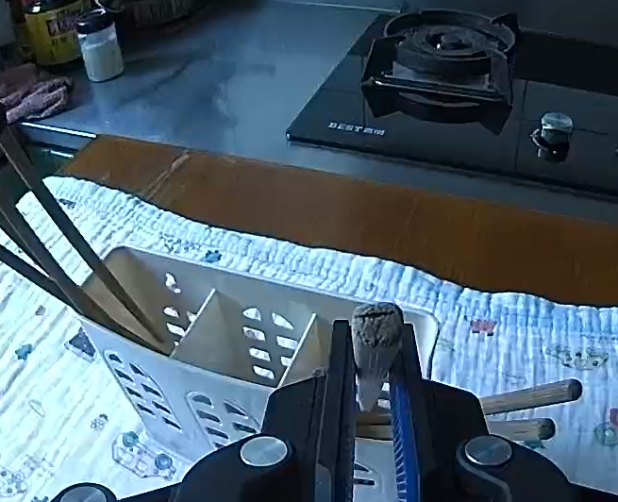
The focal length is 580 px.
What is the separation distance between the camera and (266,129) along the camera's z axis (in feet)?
2.36

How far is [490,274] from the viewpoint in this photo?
1.624 ft

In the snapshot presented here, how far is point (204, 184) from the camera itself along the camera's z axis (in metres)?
0.62

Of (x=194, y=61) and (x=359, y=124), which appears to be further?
(x=194, y=61)

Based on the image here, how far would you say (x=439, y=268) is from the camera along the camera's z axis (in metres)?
0.51

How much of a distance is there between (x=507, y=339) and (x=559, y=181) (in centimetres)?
25.1

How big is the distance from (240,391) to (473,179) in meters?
0.43

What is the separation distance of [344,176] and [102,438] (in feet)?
1.19

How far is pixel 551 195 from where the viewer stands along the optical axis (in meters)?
0.59

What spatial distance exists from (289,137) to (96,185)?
0.783 ft

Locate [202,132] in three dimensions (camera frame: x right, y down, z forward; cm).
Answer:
(-13.8, -15.0, 72.9)

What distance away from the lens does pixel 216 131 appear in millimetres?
726

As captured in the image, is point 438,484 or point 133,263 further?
point 133,263

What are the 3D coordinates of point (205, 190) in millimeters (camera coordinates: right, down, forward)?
(-112, -64, 617)

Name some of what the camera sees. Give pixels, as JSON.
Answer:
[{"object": "gas hob", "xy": [563, 110]}]

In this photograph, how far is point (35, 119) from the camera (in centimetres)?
79.6

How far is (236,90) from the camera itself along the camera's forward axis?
0.80 meters

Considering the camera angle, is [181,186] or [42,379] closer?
[42,379]
